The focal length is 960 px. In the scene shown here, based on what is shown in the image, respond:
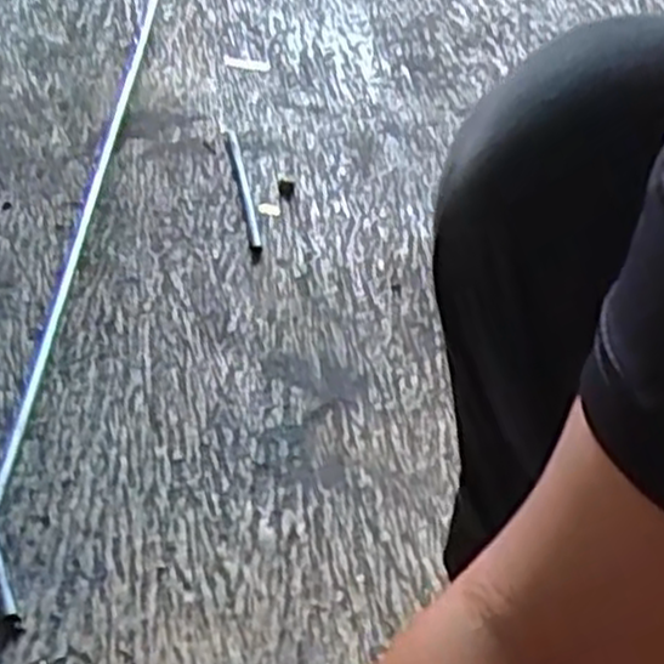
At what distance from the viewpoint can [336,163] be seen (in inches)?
43.71

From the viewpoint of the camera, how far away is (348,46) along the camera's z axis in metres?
1.348

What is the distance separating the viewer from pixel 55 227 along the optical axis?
962 millimetres

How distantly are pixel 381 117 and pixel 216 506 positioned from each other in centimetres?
65.5

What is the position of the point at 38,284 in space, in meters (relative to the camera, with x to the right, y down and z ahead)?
(-0.277, -0.045, 0.893)

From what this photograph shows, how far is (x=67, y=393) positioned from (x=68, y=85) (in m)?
0.588

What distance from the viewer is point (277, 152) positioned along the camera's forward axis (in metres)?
1.105

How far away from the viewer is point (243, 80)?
4.081 feet

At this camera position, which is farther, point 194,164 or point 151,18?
point 151,18

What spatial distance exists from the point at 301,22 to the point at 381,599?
96.7 cm

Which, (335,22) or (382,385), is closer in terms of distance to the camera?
(382,385)

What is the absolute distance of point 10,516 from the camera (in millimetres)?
690

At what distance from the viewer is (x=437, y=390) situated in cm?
83.3

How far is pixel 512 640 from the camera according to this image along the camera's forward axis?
0.856ft

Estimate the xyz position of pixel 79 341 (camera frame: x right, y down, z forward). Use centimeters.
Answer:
(-22.3, 0.9, 84.0)

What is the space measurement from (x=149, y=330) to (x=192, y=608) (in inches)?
11.56

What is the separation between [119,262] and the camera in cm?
93.7

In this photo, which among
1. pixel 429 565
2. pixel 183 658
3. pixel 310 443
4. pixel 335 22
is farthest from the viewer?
pixel 335 22

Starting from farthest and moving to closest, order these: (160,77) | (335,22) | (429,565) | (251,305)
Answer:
(335,22), (160,77), (251,305), (429,565)

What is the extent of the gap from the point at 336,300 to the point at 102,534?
13.25 inches

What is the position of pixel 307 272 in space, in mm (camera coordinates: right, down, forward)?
(-24, -58, 940)

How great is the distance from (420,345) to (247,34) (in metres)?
0.683

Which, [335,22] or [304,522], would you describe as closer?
[304,522]
